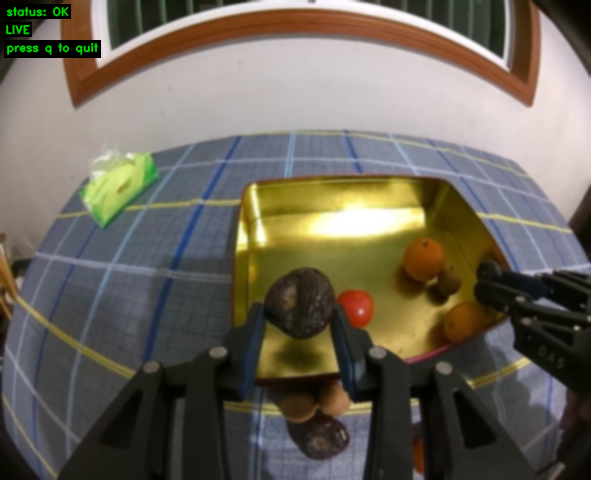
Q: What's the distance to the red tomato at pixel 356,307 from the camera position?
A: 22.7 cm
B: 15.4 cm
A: B: 15.4 cm
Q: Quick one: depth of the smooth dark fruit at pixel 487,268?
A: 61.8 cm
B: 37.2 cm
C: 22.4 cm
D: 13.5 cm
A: D: 13.5 cm
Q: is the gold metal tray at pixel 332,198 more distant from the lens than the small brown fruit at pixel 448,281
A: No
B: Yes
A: B: Yes
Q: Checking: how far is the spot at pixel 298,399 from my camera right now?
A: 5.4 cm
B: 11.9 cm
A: B: 11.9 cm
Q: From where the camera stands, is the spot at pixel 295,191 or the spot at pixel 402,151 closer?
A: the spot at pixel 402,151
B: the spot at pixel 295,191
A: B: the spot at pixel 295,191
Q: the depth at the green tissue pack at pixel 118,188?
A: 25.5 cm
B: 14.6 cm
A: A: 25.5 cm
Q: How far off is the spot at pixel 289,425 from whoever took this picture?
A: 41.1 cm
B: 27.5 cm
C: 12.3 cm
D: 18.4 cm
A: C: 12.3 cm
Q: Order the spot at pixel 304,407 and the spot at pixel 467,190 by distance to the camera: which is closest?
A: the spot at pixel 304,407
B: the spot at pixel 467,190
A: A: the spot at pixel 304,407
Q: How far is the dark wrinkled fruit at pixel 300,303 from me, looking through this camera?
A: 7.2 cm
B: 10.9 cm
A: B: 10.9 cm
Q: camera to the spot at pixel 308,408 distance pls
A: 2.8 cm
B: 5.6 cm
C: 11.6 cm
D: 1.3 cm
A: C: 11.6 cm
